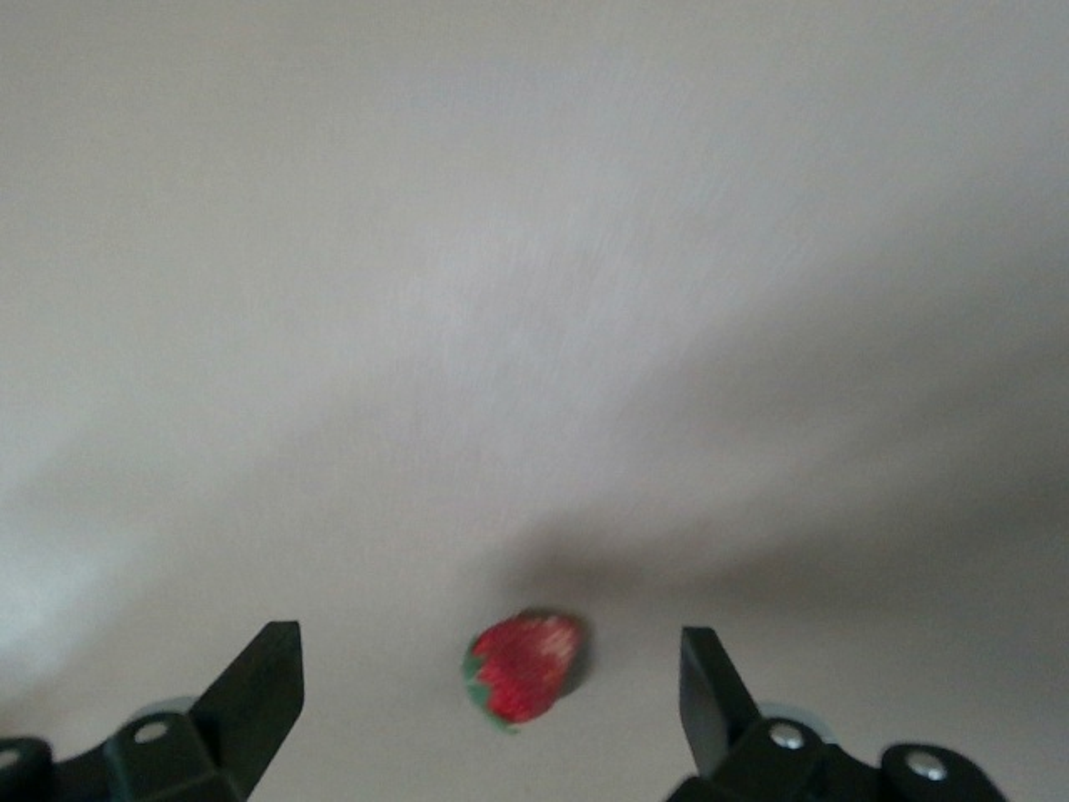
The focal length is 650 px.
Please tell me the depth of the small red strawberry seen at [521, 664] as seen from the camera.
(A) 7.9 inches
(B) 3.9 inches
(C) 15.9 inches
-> A
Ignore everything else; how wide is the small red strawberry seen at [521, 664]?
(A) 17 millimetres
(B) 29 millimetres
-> B
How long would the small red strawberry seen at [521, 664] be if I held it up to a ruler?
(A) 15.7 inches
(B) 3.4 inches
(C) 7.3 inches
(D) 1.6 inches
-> D
